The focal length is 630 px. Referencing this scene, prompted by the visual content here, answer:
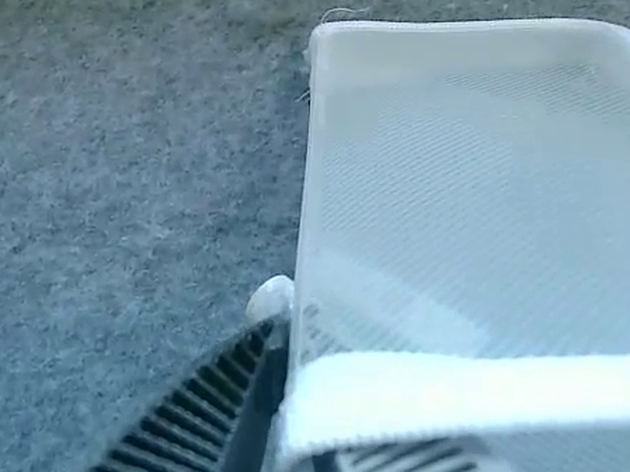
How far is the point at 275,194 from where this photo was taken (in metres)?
0.27

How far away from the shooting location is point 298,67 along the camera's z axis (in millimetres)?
309

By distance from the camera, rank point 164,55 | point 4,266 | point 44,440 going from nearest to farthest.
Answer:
point 44,440 < point 4,266 < point 164,55

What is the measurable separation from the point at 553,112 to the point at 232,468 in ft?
0.65

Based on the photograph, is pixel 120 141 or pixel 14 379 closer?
pixel 14 379

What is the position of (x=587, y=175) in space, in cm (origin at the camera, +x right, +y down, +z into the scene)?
(9.2, -2.0, 21.5)

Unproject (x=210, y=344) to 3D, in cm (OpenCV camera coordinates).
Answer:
(-3.8, 3.9, 23.0)

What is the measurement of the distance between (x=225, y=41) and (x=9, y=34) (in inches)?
5.26

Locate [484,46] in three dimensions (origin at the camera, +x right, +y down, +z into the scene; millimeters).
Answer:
(70, -78, 263)

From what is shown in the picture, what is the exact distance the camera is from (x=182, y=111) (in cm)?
30.3

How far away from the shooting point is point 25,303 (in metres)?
0.25

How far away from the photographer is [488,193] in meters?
0.21

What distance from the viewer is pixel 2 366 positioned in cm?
23.8

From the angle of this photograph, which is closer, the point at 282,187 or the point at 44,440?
the point at 44,440

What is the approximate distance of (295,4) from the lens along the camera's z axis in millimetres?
338

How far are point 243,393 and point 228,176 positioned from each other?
0.597 ft

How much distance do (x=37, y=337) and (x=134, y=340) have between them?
0.04 meters

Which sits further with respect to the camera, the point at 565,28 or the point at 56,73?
the point at 56,73

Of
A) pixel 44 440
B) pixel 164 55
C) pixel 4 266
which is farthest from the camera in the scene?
pixel 164 55

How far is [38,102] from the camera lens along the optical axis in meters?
0.32

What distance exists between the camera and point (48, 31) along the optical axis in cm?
35.8

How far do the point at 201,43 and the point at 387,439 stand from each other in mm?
284

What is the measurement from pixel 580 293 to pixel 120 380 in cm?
15.7
